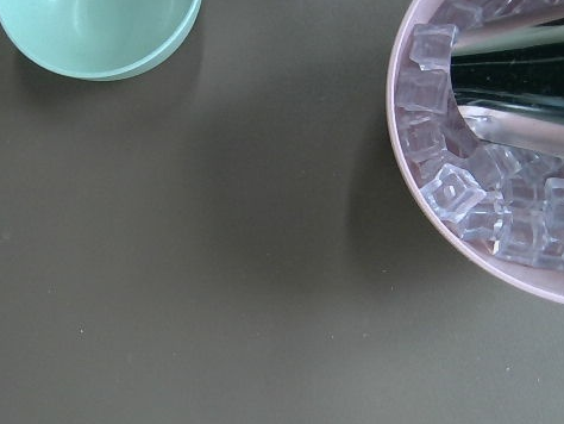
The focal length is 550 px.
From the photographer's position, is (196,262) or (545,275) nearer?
(545,275)

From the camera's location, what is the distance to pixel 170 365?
1.190 feet

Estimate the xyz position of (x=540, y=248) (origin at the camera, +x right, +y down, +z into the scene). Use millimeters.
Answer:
(138, 19, 304)

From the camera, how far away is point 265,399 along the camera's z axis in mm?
358

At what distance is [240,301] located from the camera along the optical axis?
36.3 cm

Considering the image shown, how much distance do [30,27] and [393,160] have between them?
251 millimetres

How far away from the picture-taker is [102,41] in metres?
0.371

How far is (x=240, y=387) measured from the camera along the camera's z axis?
1.180 feet

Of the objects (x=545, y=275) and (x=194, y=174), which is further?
(x=194, y=174)

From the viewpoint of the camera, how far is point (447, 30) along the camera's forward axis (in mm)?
286

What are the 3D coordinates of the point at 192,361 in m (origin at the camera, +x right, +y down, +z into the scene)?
(-0.059, 0.098, 0.362)

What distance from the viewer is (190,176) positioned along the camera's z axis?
1.215 ft

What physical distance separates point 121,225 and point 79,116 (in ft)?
0.276

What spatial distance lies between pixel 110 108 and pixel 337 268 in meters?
0.191

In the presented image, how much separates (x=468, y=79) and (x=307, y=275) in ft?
0.512

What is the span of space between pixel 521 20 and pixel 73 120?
0.287 m

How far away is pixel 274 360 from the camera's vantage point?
36.0 cm

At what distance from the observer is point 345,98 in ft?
1.209

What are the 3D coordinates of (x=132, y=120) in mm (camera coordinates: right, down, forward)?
(-104, -63, 375)

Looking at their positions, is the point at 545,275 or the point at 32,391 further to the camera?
the point at 32,391

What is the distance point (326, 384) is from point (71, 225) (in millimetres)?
200
